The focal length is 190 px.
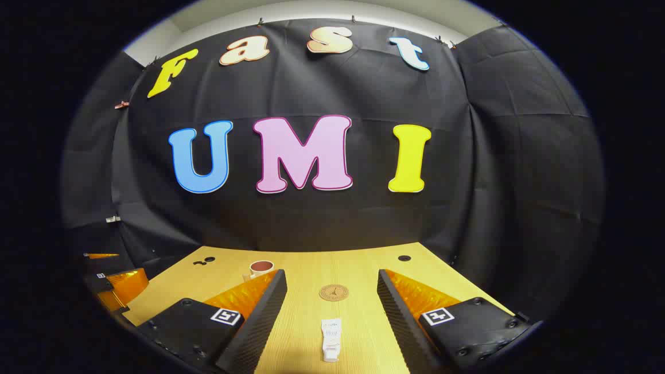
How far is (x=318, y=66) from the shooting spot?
58.9 centimetres

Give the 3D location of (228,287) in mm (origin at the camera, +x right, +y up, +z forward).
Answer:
(-340, -369, 446)

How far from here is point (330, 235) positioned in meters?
0.75

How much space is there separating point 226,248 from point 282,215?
37.9 cm

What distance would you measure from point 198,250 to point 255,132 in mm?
697

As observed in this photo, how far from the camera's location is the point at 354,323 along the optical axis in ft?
1.07

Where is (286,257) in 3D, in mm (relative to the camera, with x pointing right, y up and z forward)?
(-194, -337, 716)

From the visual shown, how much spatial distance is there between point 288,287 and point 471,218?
828 mm

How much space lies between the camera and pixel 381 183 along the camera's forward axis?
702 mm

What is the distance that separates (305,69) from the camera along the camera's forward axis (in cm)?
58.6

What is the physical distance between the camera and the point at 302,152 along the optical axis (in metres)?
0.64

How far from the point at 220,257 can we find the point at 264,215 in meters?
0.32

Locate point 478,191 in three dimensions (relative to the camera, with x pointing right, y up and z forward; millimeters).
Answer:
(664, -20, 652)

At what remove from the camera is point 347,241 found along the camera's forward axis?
2.499ft

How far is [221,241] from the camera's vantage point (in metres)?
0.72

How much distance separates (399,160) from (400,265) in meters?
0.46

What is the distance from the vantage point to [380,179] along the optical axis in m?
0.70

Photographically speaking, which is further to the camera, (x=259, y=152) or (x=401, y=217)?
(x=401, y=217)

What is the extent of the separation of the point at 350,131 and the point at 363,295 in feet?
2.05

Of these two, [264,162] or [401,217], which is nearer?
[264,162]
